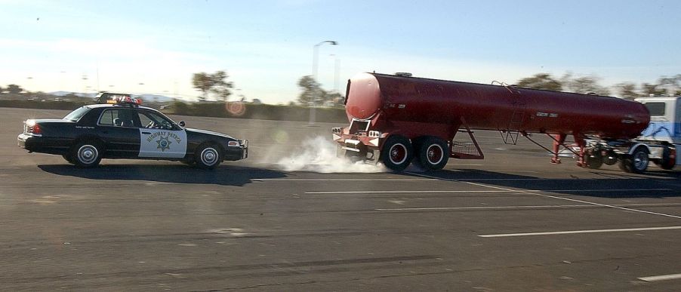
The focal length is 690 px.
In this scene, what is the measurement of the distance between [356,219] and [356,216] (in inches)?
12.0

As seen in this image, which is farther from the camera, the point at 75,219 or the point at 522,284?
the point at 75,219

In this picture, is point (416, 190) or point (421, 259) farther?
point (416, 190)

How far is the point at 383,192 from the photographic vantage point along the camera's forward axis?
571 inches

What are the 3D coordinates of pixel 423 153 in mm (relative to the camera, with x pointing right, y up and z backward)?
(2401, -219, -20109)

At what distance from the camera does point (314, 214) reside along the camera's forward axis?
438 inches

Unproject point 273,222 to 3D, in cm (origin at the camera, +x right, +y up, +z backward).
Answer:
(-98, -112, -1019)

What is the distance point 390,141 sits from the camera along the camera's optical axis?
19.7 metres

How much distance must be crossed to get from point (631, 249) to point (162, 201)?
7327 millimetres

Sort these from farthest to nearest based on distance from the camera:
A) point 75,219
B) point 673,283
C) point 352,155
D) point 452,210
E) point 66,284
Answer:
point 352,155
point 452,210
point 75,219
point 673,283
point 66,284

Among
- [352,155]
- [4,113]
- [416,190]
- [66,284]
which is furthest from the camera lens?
[4,113]

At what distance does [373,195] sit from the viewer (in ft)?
46.0

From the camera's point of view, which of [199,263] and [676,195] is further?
[676,195]

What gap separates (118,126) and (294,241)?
28.6ft

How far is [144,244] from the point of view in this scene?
8.19 m

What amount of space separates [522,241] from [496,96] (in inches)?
483

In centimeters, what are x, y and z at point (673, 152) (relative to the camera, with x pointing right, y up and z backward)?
(1139, -23, -2372)

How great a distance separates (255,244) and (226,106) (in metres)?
56.9

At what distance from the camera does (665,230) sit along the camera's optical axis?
11.3 meters

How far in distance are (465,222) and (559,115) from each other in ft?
41.2

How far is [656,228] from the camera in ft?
37.8

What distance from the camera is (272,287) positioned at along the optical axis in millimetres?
6539

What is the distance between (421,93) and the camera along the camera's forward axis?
20109 millimetres
